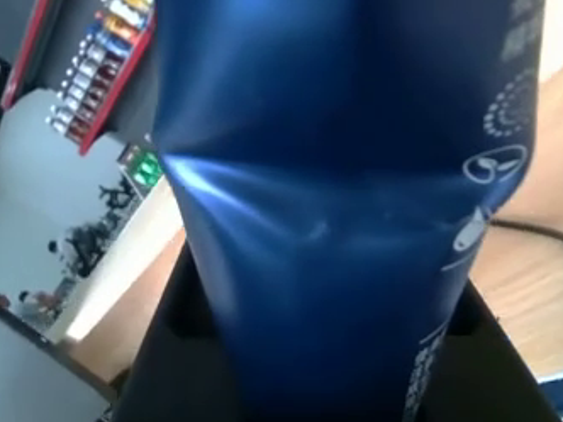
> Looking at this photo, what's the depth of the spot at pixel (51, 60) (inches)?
81.7
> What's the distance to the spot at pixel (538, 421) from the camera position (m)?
0.070
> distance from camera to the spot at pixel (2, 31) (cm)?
211.4
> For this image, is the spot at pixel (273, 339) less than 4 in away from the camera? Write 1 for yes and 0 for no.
1
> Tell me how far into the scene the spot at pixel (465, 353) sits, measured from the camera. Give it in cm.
7.9
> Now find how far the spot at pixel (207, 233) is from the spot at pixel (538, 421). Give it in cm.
4.8
